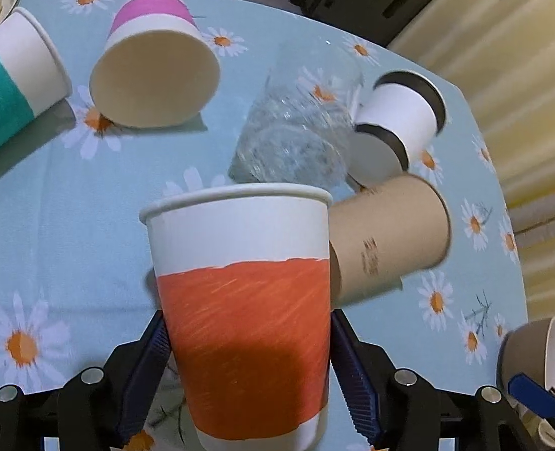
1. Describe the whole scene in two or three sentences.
Several cups lie or stand on a light blue surface patterned with white daisies. In front, a white cup with a wide orange band sits between two dark gripper fingers. Behind it are cups in pink and white, clear, black and white, brown, and teal and white.
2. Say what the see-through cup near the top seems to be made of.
Clear plastic or glass
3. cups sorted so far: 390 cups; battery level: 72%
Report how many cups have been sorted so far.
So far, 390 cups have been sorted.
4. Work out how far the orange-banded paper cup @ (245, 314) is from the camera's viewpoint. (Unit: m)
about 0.083 m
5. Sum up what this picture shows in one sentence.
A gripper is positioned around an orange and white cup, with other cups scattered on a blue floral surface behind it.
